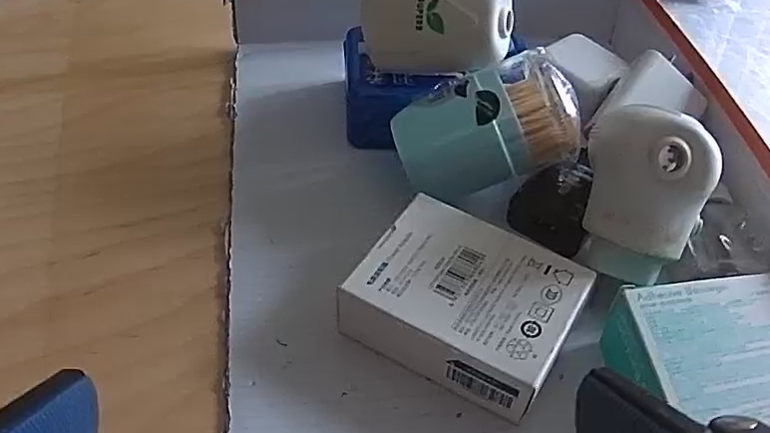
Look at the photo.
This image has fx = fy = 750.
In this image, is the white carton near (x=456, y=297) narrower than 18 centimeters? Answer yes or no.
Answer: yes
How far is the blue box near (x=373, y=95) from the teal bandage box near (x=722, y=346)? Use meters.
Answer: approx 0.170 meters
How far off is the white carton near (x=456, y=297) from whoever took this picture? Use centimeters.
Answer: It's roughly 24.9 centimeters from the lens.
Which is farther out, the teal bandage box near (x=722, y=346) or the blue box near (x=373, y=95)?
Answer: Probably the blue box.
